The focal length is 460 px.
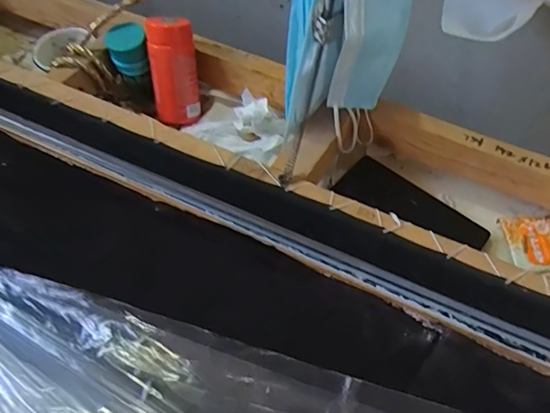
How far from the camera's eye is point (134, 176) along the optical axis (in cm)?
53.4

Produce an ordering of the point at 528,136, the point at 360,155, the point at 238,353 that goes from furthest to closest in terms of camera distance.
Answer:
the point at 528,136, the point at 360,155, the point at 238,353

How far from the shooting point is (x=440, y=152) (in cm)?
47.6

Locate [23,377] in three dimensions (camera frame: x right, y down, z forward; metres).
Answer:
(-0.220, 0.151, 0.417)

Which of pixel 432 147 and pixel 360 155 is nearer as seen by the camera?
pixel 432 147

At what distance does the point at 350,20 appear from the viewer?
1.193ft

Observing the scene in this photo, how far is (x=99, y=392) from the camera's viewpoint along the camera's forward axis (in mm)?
399

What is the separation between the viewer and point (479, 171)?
46.1 cm

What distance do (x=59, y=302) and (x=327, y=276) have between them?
10.05 inches

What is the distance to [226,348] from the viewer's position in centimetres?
40.5

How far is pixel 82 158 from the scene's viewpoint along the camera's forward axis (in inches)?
22.17

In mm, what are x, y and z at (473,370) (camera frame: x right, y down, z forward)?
(179, 148, 388)

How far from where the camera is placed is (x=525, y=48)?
592 millimetres

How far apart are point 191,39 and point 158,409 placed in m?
0.381

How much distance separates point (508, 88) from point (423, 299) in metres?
0.408

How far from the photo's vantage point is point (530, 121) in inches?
26.96

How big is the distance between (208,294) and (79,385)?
14.3cm

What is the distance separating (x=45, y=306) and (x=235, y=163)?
0.225 m

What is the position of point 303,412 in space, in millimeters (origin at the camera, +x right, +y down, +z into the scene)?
(25, 175, 378)

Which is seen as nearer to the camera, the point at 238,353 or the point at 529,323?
the point at 529,323

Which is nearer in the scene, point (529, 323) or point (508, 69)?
point (529, 323)

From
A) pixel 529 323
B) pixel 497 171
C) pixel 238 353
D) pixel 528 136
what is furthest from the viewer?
pixel 528 136

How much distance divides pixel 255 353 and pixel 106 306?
0.146 meters
